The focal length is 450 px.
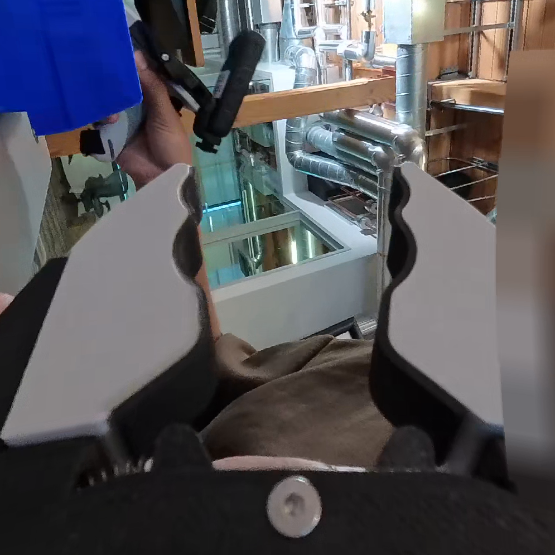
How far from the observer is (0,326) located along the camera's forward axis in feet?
0.27

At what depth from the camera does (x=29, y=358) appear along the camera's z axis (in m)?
0.08

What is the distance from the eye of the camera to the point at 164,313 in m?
0.08

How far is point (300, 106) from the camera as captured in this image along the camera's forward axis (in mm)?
3038

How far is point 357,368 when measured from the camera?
14.96 inches

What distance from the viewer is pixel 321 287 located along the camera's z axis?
11.911ft

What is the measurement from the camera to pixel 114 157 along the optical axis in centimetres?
42.7

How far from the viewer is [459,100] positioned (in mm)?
2963

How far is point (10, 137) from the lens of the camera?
1.199 ft

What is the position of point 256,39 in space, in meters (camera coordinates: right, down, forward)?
(-0.020, -0.242, 0.418)

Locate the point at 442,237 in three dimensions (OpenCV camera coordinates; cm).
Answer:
(3.6, -0.9, 9.5)
